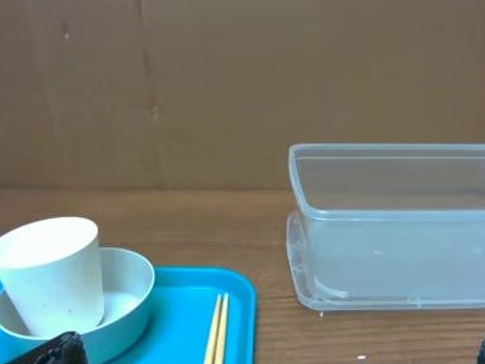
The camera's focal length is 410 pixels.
If the cup slid sideways at a constant speed, which way, left or right, would get it out of the photo later?
Right.
Someone facing the camera is told to glance toward the cup. With 12 o'clock straight ahead, should they glance nearer 3 o'clock or 9 o'clock?
3 o'clock.
Which way should the gripper drift, right or left, to bump into the bowl @ (128,271)?
Left.
